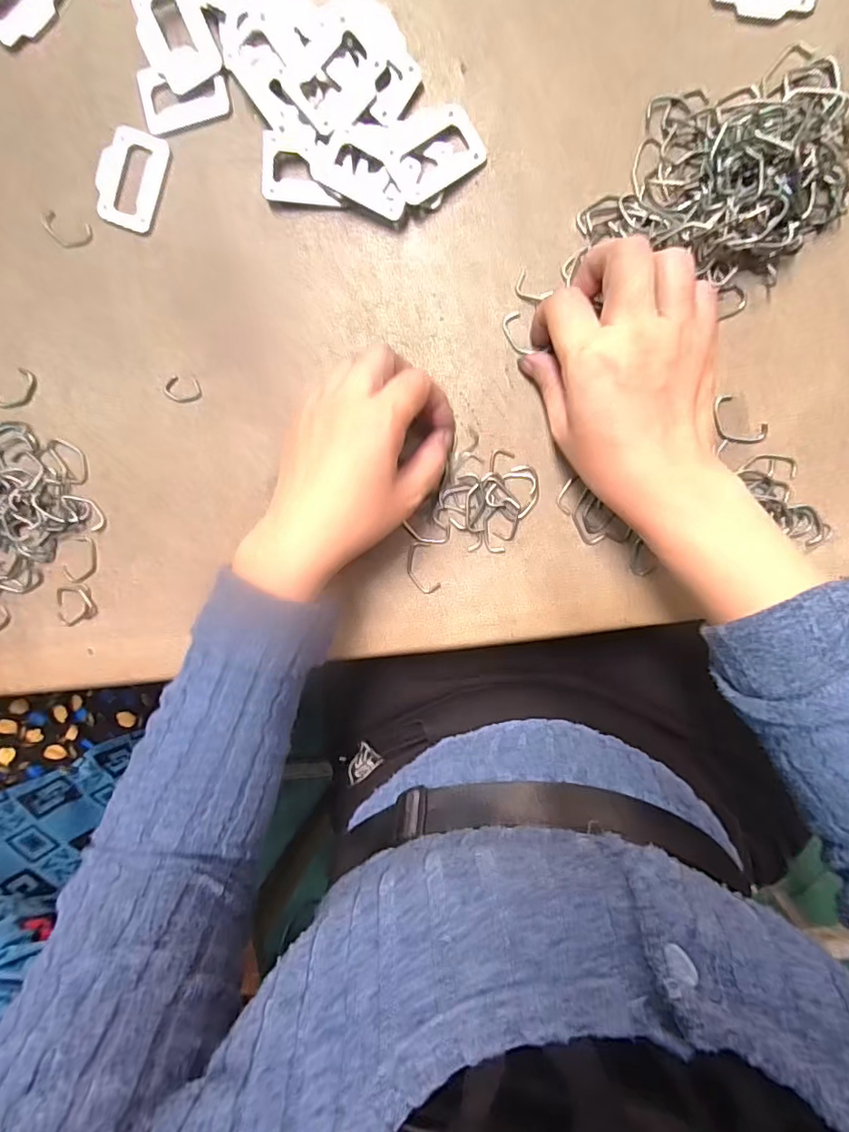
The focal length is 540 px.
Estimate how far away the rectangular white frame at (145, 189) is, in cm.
31.9
